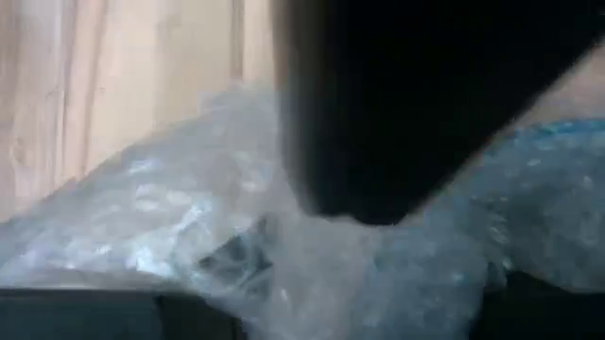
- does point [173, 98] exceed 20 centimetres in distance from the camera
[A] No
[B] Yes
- A
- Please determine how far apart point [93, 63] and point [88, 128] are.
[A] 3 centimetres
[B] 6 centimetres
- A
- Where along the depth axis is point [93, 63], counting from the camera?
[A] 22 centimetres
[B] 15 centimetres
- B
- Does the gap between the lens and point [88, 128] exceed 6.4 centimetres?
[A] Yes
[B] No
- A
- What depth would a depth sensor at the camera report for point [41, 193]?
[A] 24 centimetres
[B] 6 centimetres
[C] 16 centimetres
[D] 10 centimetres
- C
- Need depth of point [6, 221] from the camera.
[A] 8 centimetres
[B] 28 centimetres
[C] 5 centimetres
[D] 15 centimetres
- D
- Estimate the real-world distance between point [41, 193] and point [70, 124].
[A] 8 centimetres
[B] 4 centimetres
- B
